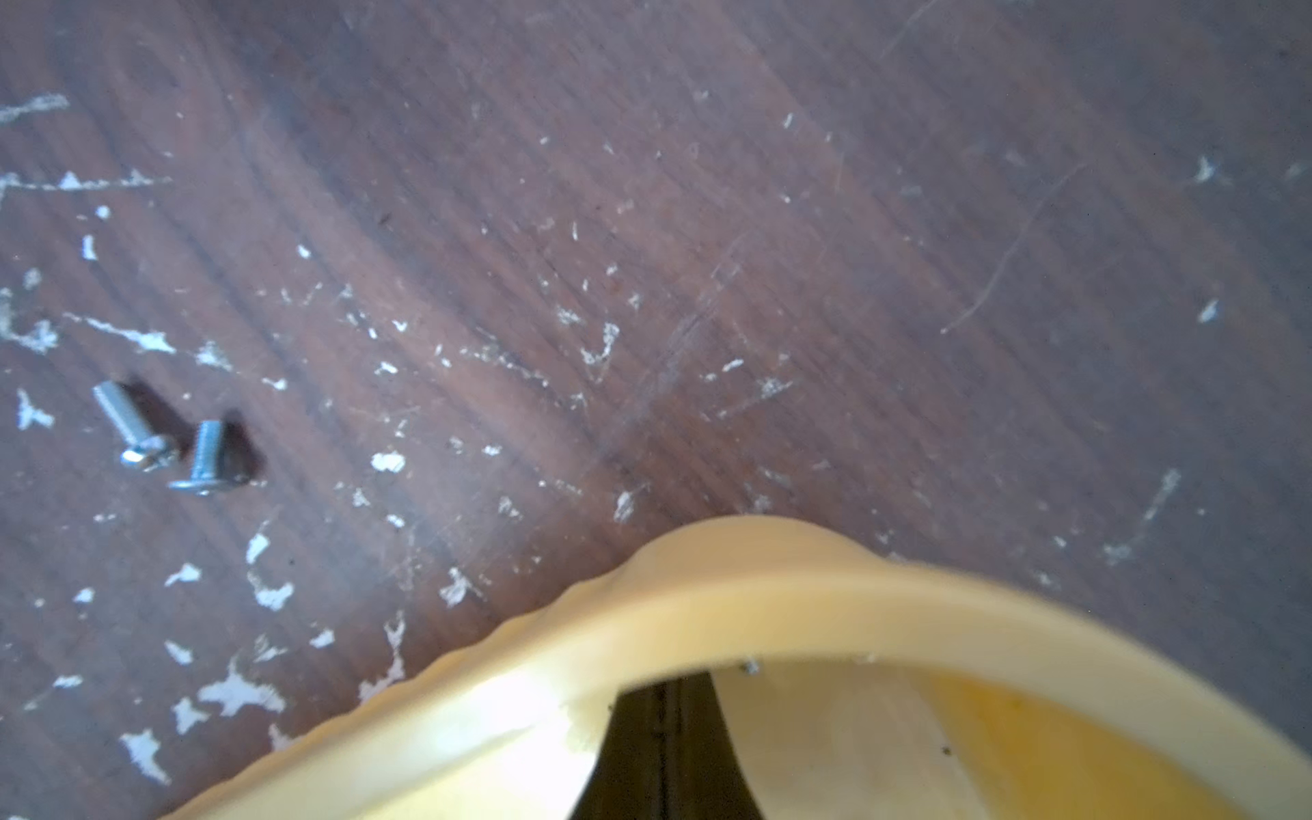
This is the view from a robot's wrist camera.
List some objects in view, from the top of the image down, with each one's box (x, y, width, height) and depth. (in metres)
1. silver metal screw: [93, 381, 85, 91]; 0.103 m
2. silver metal screw: [169, 420, 71, 76]; 0.102 m

